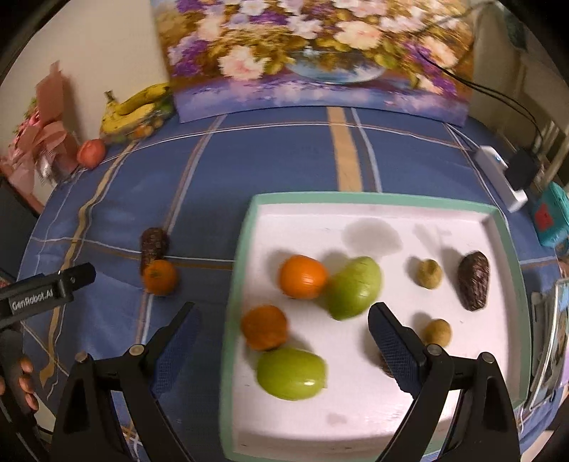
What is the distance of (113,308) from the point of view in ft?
0.616

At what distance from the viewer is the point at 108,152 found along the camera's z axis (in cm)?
37.9

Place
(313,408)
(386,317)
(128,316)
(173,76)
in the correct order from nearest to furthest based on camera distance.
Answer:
(386,317)
(313,408)
(128,316)
(173,76)

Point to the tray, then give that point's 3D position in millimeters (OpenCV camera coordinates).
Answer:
(242, 249), at (-34, 5, 177)

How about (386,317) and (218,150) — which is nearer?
(386,317)

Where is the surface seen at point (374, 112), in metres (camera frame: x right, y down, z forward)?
(0.157, -0.226, 0.304)

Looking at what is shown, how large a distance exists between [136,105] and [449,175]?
59.0 cm

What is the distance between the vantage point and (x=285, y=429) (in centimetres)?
12.4

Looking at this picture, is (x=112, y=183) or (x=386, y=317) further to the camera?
(x=112, y=183)

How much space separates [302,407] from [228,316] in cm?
9.3

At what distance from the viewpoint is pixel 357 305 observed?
0.463 feet

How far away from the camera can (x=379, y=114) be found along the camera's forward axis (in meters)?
0.301

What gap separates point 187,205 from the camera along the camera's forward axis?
242 mm

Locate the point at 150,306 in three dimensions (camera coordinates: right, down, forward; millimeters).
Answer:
(-137, 64, 187)

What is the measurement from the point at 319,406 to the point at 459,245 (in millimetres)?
208

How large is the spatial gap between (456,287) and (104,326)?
0.381 metres

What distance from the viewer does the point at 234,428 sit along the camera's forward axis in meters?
0.126

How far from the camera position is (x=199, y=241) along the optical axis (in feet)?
0.711
